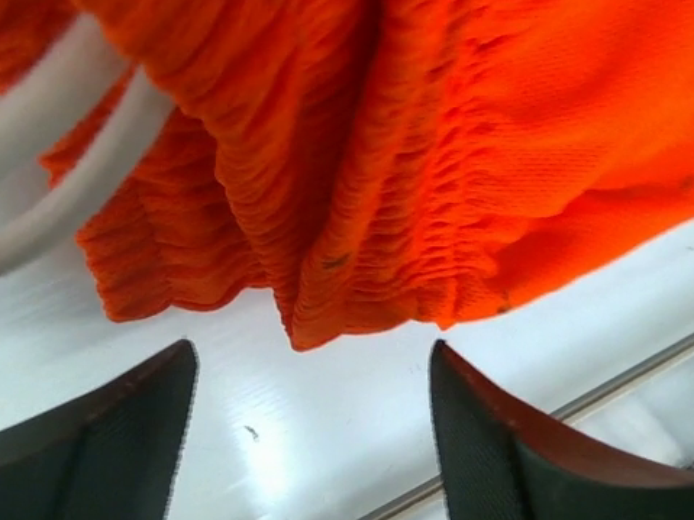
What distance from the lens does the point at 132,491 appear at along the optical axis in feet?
0.33

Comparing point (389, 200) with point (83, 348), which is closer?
point (389, 200)

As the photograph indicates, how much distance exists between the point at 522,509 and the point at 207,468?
18.3cm

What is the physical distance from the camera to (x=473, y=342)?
0.855ft

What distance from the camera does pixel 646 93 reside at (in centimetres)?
12.9

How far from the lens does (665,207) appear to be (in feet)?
0.53

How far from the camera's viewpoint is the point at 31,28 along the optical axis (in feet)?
0.26

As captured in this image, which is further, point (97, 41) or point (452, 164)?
point (452, 164)

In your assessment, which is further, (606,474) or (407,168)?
(407,168)

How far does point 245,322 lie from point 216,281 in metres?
0.05

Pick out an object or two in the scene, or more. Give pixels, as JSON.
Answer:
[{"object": "gathered waistband", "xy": [360, 252]}]

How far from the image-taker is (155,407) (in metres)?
0.11

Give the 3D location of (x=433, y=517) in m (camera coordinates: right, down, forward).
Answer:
(0.062, 0.184, 0.397)

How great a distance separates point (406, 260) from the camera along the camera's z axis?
135mm

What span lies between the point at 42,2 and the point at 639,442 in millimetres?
612

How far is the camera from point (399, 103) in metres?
0.10

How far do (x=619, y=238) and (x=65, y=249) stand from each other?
0.14m

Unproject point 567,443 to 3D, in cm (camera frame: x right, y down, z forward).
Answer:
(3.2, 2.7, 8.3)
